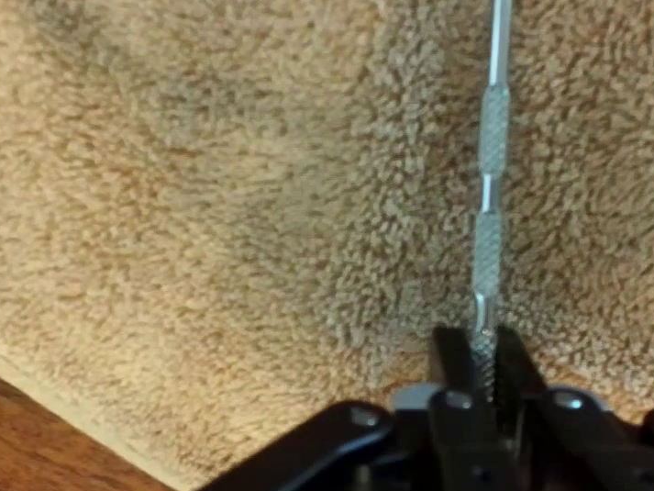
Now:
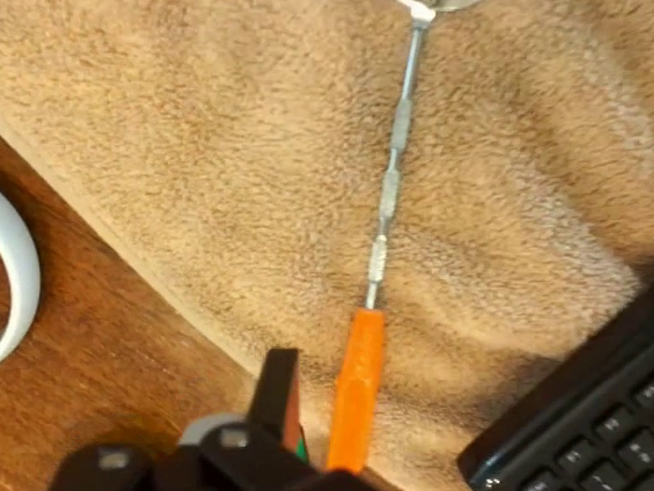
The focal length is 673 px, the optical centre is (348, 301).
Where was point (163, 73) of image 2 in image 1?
[56, 88]
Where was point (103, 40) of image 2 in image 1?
out of view
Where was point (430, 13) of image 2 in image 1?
out of view
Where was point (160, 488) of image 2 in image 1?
on the gripper
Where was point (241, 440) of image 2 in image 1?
on the gripper
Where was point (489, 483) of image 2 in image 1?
out of view
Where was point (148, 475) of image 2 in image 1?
on the gripper
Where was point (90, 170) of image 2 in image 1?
out of view
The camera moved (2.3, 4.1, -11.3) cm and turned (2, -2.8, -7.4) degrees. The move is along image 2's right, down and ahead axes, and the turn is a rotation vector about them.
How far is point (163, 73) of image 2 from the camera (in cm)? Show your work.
Same point in image 1: (56, 88)
Lens distortion: small
Without the rotation = (56, 88) rotated by (-2, 2.8, 7.4) degrees = (124, 85)
Disparity in x = 124 − 163 = -39 px
Pixels from centre = 124 − 348 = -224 px
Depth = (focal length × move right − pixels from centre × move ahead) ÷ disparity = (673 × 2.3 − (-224) × (-11.3)) ÷ (-39) = (1547.9 − 2531.2) ÷ (-39) = -983.3 ÷ (-39) = 25.2 cm
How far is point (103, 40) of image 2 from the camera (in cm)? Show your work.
Same point in image 1: out of view, so can't triangulate
Estimated depth ≈ 25.5 cm
